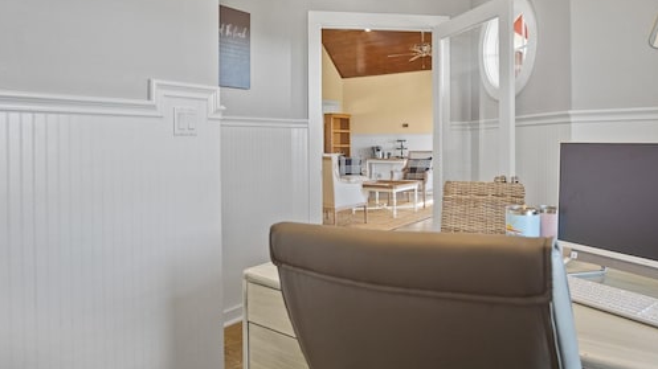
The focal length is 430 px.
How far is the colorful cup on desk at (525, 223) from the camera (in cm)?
135.6
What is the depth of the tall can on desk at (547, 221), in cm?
142.3
